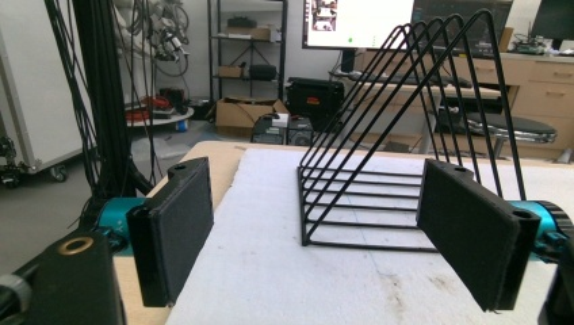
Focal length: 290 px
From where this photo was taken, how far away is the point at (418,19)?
67.1 in.
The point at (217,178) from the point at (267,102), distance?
97.9 in.
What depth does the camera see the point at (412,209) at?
12.0 in.
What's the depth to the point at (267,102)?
110.2 in.
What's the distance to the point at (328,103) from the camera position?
109.7 in.
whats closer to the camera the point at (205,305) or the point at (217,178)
The point at (205,305).
